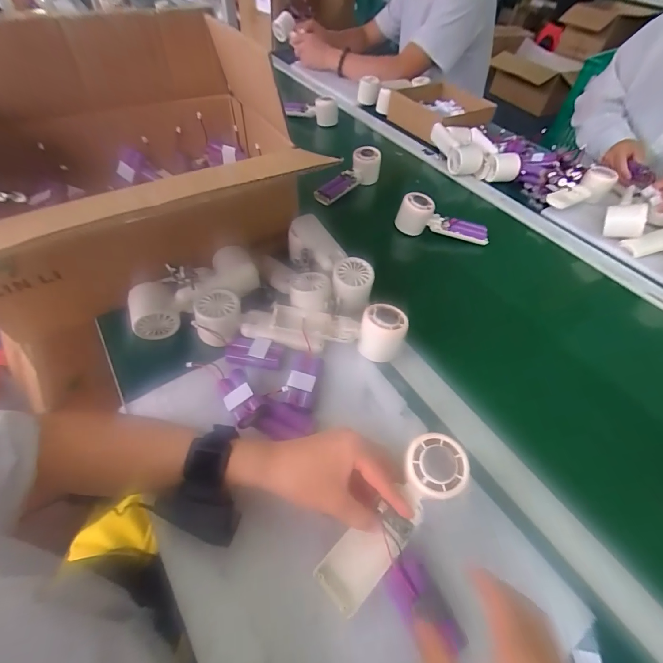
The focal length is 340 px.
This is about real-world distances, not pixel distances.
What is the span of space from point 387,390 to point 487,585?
0.682ft

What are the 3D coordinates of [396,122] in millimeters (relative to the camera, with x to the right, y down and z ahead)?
(178, -576, 946)

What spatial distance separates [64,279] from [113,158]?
0.227 metres

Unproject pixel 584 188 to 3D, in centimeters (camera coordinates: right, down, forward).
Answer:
(49.7, -28.0, 67.6)

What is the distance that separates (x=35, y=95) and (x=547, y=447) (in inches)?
41.70

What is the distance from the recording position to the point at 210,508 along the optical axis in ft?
0.986

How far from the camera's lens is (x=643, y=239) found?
60.6cm

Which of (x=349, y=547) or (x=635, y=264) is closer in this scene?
(x=349, y=547)

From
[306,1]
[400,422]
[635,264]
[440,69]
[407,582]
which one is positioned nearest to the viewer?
[407,582]

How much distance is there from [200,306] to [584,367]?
2.370ft

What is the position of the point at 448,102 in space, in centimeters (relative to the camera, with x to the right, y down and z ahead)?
(31.7, -62.2, 93.2)

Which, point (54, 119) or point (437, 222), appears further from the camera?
point (437, 222)

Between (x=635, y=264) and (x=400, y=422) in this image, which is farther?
(x=635, y=264)

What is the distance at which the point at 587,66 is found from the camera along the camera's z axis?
4.298 feet

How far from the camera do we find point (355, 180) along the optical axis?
2.253 ft

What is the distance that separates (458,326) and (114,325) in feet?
2.225

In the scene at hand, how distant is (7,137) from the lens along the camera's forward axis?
449 mm

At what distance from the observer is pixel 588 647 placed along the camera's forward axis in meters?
0.281

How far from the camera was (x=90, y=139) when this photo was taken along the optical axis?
48.7cm

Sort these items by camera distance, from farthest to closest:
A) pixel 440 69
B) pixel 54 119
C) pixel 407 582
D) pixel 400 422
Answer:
pixel 440 69
pixel 54 119
pixel 400 422
pixel 407 582

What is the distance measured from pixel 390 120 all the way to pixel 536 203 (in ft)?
1.504

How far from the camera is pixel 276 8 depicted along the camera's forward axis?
1.270 metres

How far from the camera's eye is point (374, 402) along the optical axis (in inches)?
15.87
